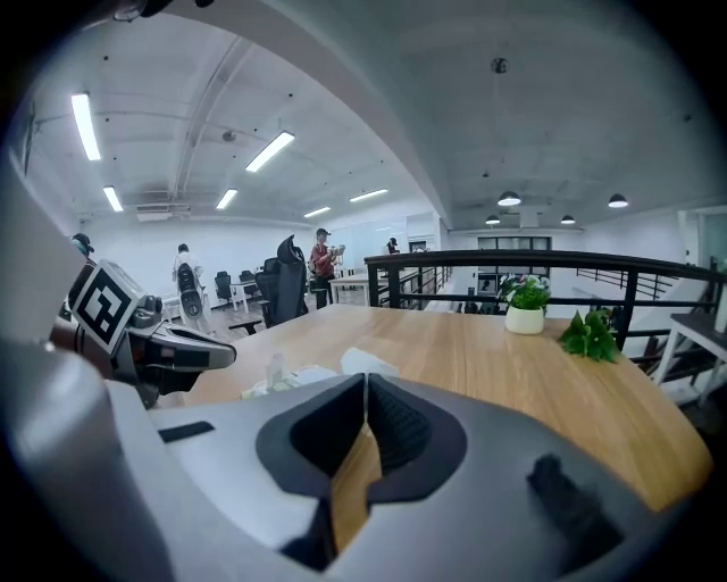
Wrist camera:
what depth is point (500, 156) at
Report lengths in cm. roughly 260.6 cm
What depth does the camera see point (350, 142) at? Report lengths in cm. roughly 315.7 cm
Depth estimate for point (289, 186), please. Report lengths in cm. roughly 466.7 cm
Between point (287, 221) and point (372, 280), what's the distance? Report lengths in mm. roughly 6135 mm
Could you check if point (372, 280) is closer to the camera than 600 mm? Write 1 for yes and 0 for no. 0
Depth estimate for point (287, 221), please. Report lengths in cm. roughly 585.0 cm
